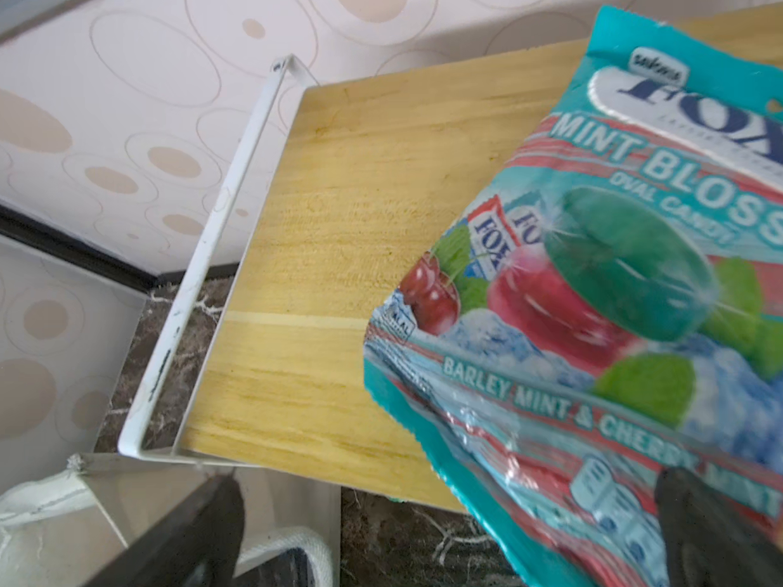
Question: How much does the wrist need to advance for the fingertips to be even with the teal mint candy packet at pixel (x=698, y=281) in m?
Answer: about 0.034 meters

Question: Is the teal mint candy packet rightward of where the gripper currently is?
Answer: yes

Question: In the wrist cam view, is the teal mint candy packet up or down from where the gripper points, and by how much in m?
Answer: up 0.030 meters

